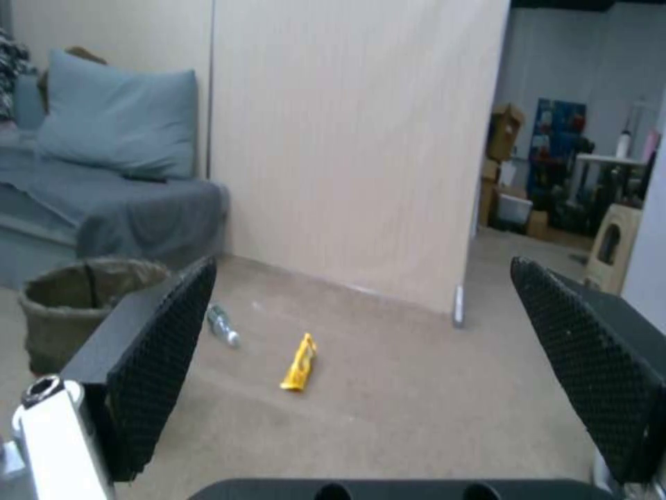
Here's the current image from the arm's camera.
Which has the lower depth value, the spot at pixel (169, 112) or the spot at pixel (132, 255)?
The spot at pixel (132, 255).

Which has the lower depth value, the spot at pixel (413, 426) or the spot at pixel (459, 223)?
The spot at pixel (413, 426).

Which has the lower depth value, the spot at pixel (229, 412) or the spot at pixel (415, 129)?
The spot at pixel (229, 412).

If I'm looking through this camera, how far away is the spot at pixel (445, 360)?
About 4.0 ft.

